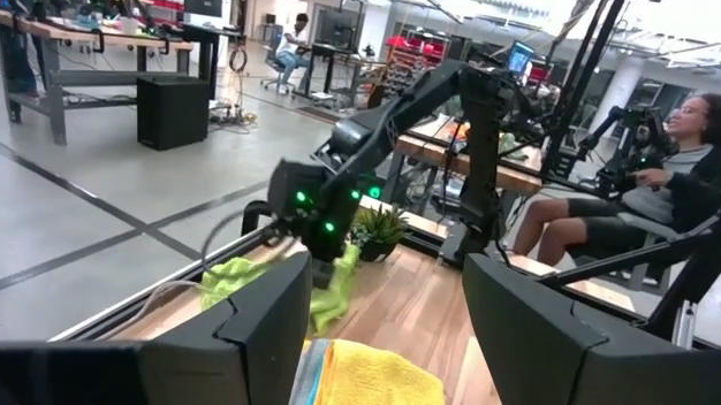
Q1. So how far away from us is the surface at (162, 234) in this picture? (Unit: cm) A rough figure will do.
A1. 219 cm

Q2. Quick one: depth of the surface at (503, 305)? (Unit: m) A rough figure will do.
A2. 0.08 m

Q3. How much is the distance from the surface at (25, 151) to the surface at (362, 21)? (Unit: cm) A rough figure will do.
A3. 408 cm

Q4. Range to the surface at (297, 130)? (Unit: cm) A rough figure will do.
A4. 483 cm

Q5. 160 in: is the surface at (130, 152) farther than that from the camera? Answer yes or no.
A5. no

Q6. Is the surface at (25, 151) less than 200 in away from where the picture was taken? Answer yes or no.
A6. yes

